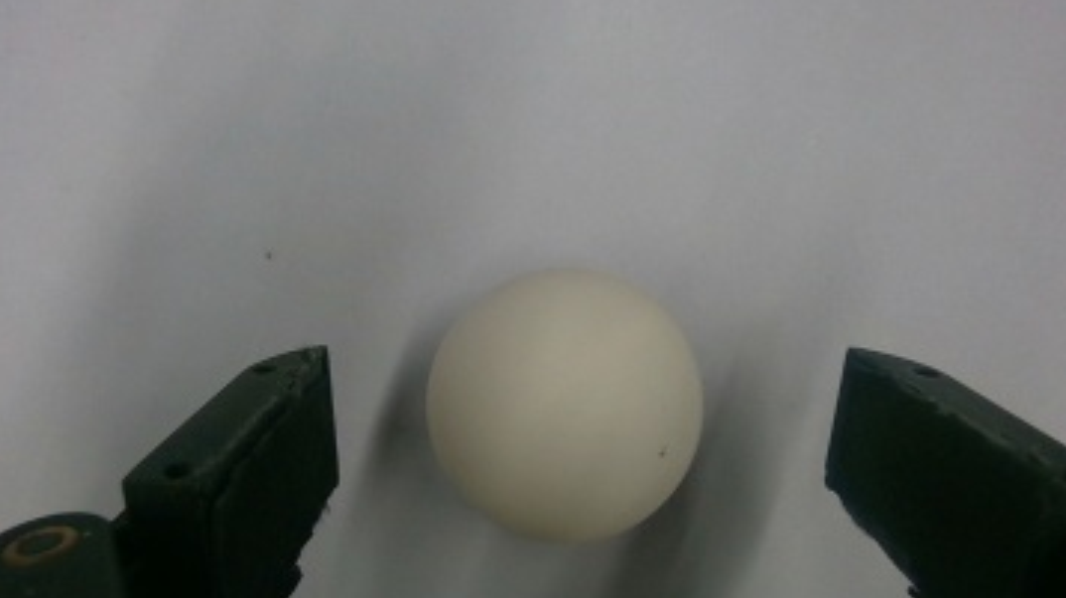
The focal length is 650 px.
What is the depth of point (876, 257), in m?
0.116
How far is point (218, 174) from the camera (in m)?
0.119
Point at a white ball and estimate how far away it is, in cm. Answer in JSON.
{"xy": [564, 391], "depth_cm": 7.6}
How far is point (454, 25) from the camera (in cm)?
11.9
